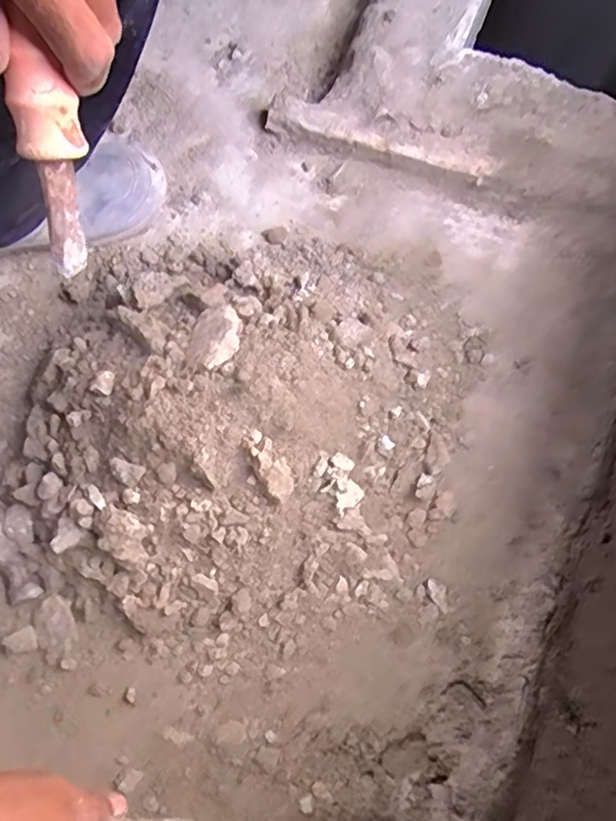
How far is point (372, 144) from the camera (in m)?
0.591
